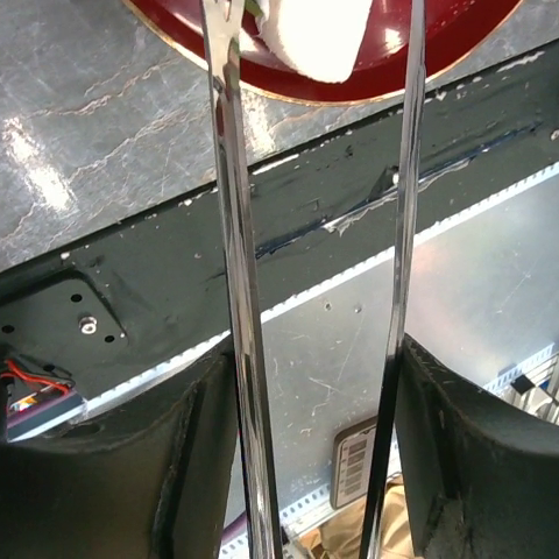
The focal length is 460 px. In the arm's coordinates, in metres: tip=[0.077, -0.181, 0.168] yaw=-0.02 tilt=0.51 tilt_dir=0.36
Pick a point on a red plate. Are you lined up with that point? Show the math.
Red plate: at (459, 23)
Going straight down, the gripper lands at: (186, 156)
Offset right in the image ≈ 0.178 m
Offset up in the image ≈ 0.056 m
Image right, in the arm's axes = (cos(yaw), sin(yaw)) = (cos(-0.02), sin(-0.02)) = (1.000, -0.020)
Image up, in the arm's axes = (-sin(yaw), cos(yaw)) = (0.020, 1.000)
Move = offset right · image right + offset up · image up = 0.178 · (1.000, -0.020) + 0.056 · (0.020, 1.000) = (0.179, 0.052) m
Goal = tip + move = (0.077, -0.181) + (0.179, 0.052) = (0.256, -0.129) m
Length of the move = √(0.179² + 0.052²) = 0.186 m
Lined up (within 0.02 m)? 0.186 ≥ 0.02, so no
